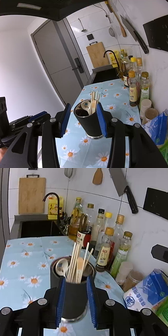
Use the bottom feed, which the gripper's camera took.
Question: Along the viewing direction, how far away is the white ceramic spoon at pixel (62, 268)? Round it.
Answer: 31 cm

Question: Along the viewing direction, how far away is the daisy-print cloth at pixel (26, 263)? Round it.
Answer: 50 cm

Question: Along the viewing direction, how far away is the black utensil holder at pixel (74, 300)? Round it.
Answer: 26 cm

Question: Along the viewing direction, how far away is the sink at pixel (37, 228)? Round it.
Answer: 110 cm

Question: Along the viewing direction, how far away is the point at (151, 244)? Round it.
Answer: 40 cm

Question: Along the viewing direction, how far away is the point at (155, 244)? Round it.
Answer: 38 cm

